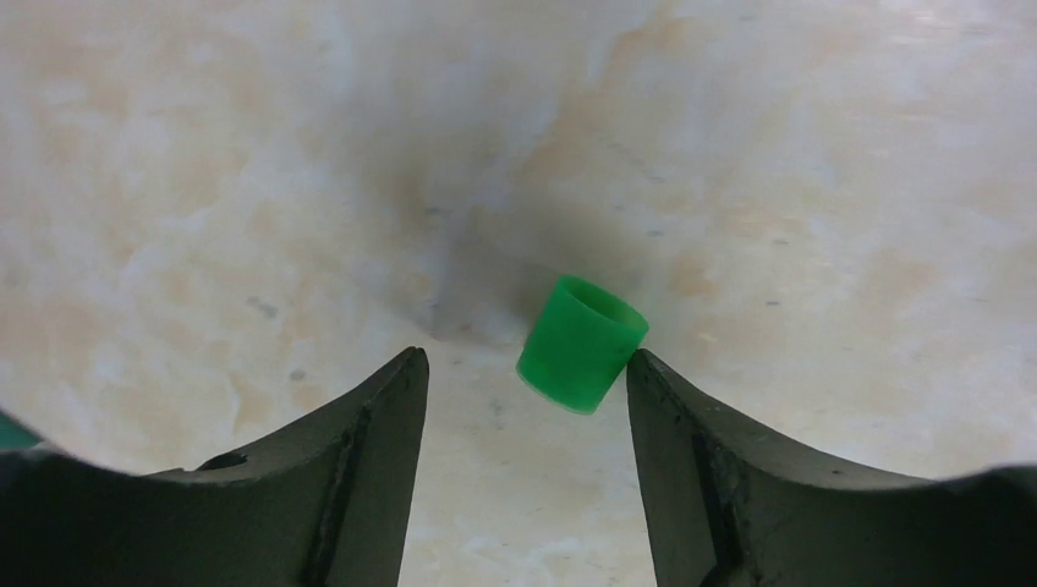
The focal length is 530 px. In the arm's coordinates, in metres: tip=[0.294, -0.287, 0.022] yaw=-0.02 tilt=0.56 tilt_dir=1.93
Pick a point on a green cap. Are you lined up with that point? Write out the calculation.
Green cap: pixel (588, 333)
Going straight down, the gripper lands at: (527, 362)
Offset right in the picture ≈ 0.018 m
Offset up in the picture ≈ 0.013 m
Picture right, in the arm's axes = (cos(yaw), sin(yaw)) = (cos(-0.02), sin(-0.02)) = (1.000, -0.020)
Picture up, in the arm's axes = (-sin(yaw), cos(yaw)) = (0.020, 1.000)
Move = offset right · picture right + offset up · picture up = 0.018 · (1.000, -0.020) + 0.013 · (0.020, 1.000) = (0.018, 0.013) m
Target = tip + move = (0.294, -0.287) + (0.018, 0.013) = (0.312, -0.274) m
Distance to move = √(0.018² + 0.013²) = 0.022 m
Lined up (within 0.02 m)? 0.022 ≥ 0.02, so no
